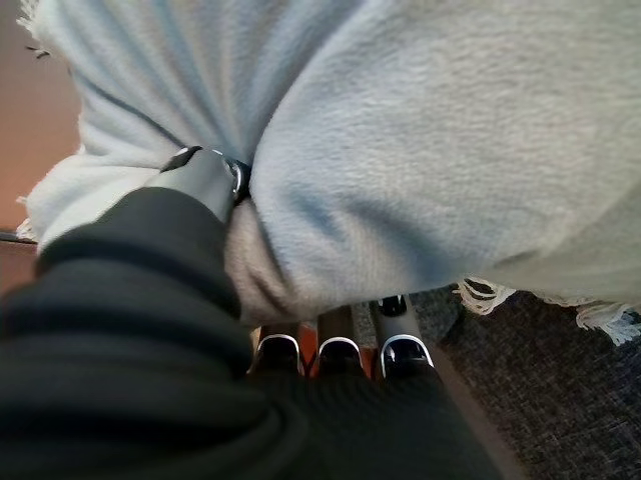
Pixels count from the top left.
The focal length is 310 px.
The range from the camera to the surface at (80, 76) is 0.107 m.
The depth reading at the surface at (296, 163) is 0.080 m.
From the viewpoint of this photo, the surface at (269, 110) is 0.088 m away.
